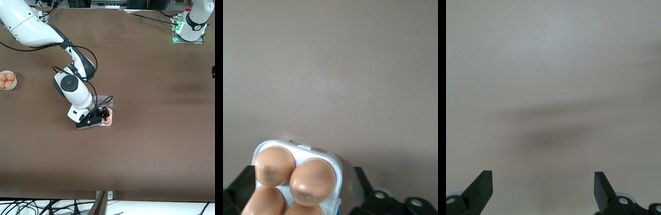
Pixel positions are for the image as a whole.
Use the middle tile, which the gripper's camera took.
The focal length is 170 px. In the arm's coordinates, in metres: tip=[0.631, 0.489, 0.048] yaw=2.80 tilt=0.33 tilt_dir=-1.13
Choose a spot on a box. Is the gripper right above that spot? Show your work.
Box: pixel (303, 153)
Where the gripper would land: (305, 171)
Offset right in the image ~ -0.010 m
Offset up in the image ~ 0.013 m
Image right, in the arm's axes = (cos(yaw), sin(yaw)) = (cos(2.80), sin(2.80)) = (-0.942, 0.335)
Image up, in the arm's axes = (-sin(yaw), cos(yaw)) = (-0.335, -0.942)
Move = offset right * image right + offset up * image up = -0.010 * (-0.942, 0.335) + 0.013 * (-0.335, -0.942) = (0.005, -0.016) m
Target = tip + move = (0.631, 0.489) + (0.005, -0.016) = (0.636, 0.473) m
Length of the move = sqrt(0.005**2 + (-0.016)**2) = 0.017 m
Lined up (within 0.02 m)? 0.017 < 0.02, so yes
